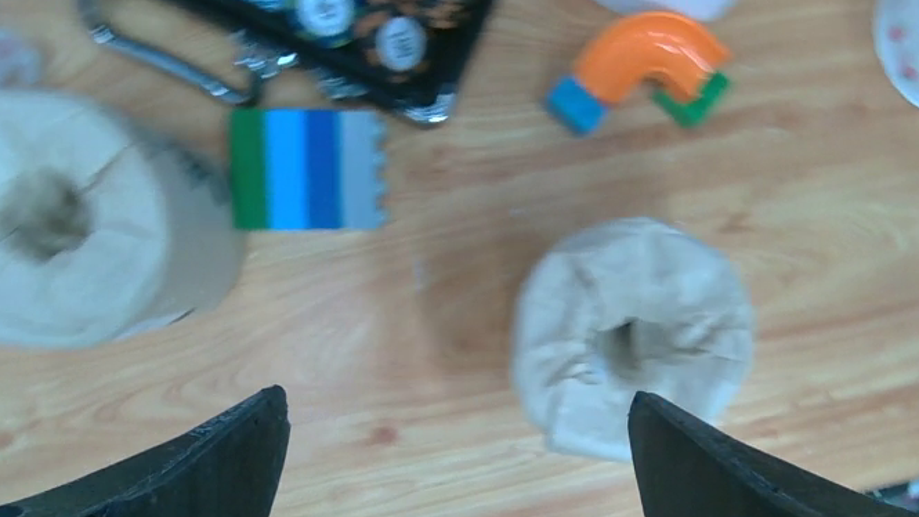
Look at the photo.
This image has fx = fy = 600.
[request] To move the view from the tan roll at (76, 241) over to the white roll at (635, 321), should the frame pan left or right? Answer in JSON.
[reply] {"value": "right"}
[request] After rotating this photo by 180 degrees, is the white roll at (635, 321) to the left or right of the tan roll at (76, 241)? Answer in JSON.
[reply] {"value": "left"}
[request] Trimming the image upward from its lower edge, which of the white roll at (635, 321) or the tan roll at (76, 241) is the first to be trimmed off? Answer in JSON.
[reply] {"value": "the white roll"}
